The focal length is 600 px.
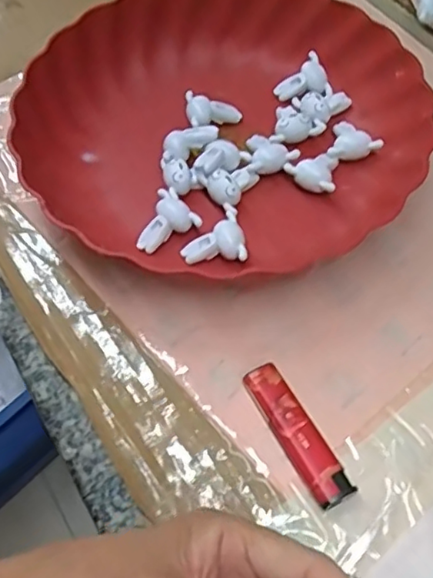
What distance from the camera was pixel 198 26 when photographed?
0.45m

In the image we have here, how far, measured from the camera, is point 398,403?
30.3cm

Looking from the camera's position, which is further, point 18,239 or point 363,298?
point 18,239

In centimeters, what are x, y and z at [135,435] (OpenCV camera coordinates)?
(-4.0, 7.3, 30.0)

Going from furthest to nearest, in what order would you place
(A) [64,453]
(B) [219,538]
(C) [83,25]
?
(C) [83,25] → (A) [64,453] → (B) [219,538]

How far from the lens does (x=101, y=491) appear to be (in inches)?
11.63

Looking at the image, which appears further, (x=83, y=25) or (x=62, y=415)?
(x=83, y=25)

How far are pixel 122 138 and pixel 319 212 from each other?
0.497ft

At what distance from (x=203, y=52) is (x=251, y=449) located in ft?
1.00

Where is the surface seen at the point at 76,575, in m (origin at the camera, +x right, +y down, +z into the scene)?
(-0.046, 0.094, 0.196)

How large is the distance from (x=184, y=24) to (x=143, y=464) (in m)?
0.32

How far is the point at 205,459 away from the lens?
0.967ft

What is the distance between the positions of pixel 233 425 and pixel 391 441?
7.8 cm

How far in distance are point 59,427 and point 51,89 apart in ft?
0.72

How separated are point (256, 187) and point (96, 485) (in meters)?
0.20

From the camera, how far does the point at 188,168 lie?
37.5 cm

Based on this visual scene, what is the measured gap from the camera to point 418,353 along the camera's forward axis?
319mm

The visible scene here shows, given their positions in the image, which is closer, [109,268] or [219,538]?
[219,538]

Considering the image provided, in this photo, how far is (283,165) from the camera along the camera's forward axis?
0.38 metres

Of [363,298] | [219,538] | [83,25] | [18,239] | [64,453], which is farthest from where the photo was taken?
[83,25]

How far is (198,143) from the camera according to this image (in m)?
0.38

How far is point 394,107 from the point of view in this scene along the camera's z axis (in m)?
0.39

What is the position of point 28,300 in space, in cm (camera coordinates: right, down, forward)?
(-10.8, 0.7, 34.7)
